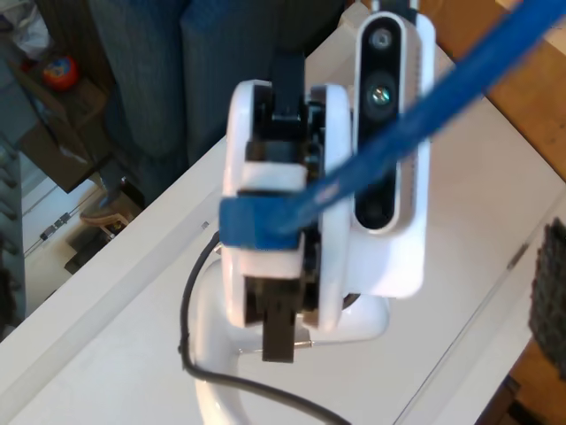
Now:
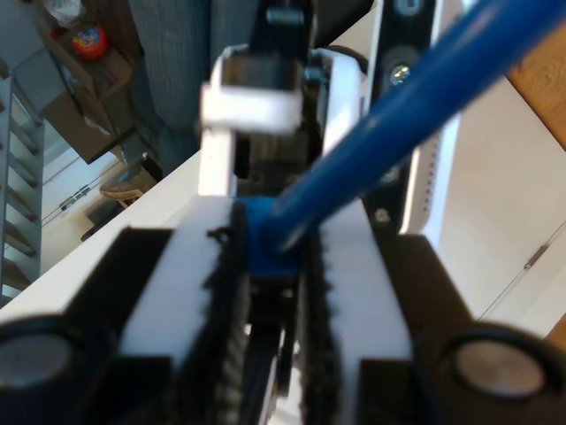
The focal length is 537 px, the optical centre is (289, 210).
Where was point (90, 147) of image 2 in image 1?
[68, 176]
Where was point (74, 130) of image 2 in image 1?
[51, 160]
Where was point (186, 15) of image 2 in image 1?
[158, 48]
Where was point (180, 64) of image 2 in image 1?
[156, 94]
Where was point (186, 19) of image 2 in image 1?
[158, 52]
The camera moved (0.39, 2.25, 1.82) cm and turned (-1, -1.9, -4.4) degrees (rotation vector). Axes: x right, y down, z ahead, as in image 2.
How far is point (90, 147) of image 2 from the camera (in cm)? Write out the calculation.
In image 1: (68, 176)
Lens distortion: small
Corrected for the turn = (68, 176) rotated by (1, 1.9, 4.4) degrees = (92, 151)
Shift in y = 151 - 147 = 4 px, too small to triangulate
Depth ≈ 324.1 cm
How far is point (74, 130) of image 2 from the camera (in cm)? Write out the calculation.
In image 1: (51, 160)
Lens distortion: small
Corrected for the turn = (51, 160) rotated by (1, 1.9, 4.4) degrees = (76, 134)
Shift in y = 134 - 130 = 4 px, too small to triangulate
Depth ≈ 323.4 cm
